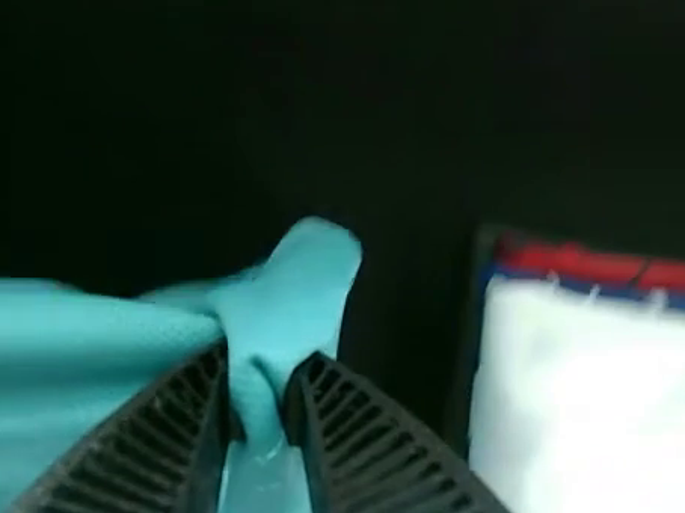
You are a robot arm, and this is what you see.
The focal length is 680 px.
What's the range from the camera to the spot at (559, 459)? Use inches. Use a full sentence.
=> From the look of it, the spot at (559, 459) is 8.5 inches from the camera.
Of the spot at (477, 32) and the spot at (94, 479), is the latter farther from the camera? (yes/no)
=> no
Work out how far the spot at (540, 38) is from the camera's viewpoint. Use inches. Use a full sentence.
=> The distance between the lens and the spot at (540, 38) is 12.5 inches.
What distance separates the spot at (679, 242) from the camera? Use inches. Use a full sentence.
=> The spot at (679, 242) has a depth from the camera of 11.9 inches.
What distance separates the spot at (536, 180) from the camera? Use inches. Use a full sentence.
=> The z-distance from the camera to the spot at (536, 180) is 11.8 inches.
